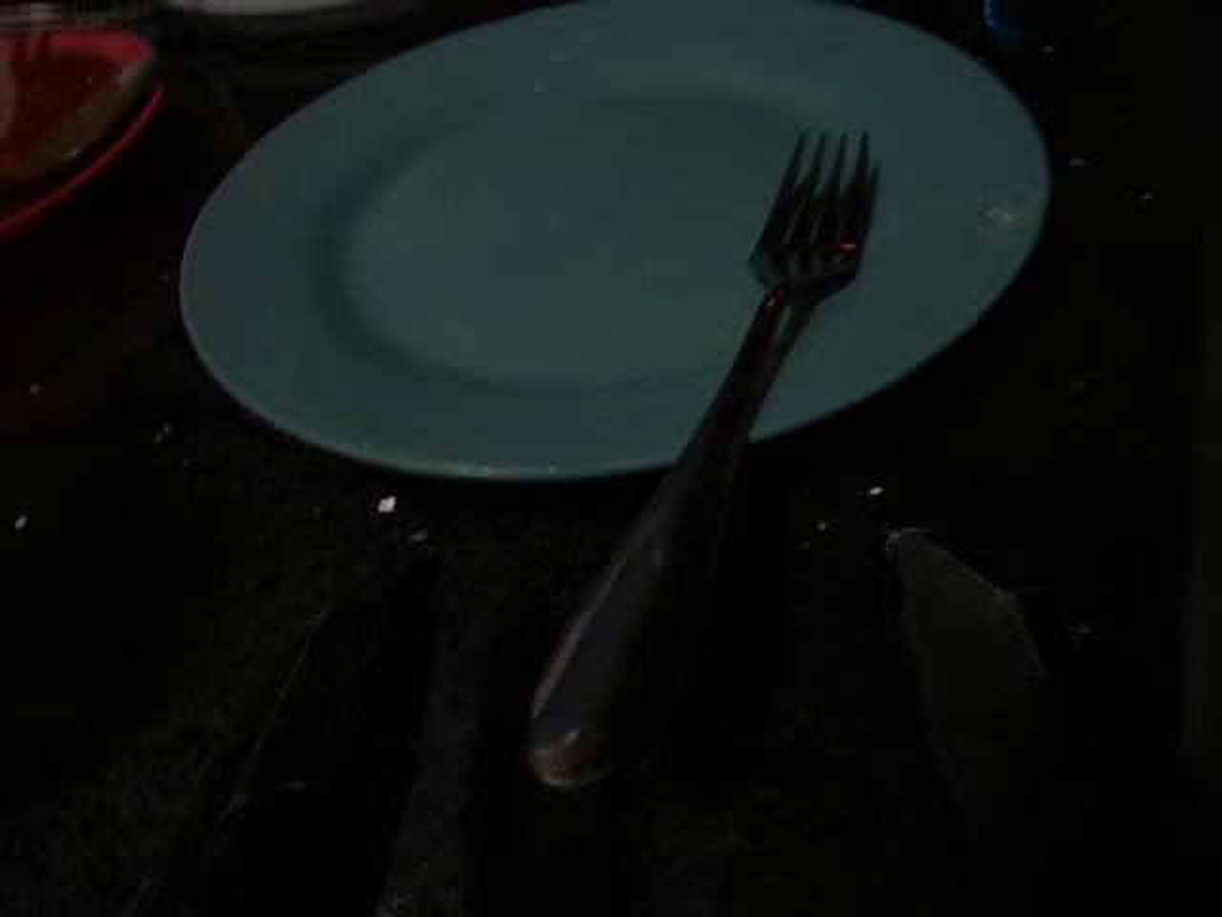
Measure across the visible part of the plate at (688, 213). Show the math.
Physical size ≈ 19.4 cm
Endpoints: (196, 345), (1032, 122)
Size in the image = √((1032 - 196)² + (345 - 122)²) = 865 px
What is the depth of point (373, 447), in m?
0.15
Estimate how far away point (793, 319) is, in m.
0.15
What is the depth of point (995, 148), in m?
0.17
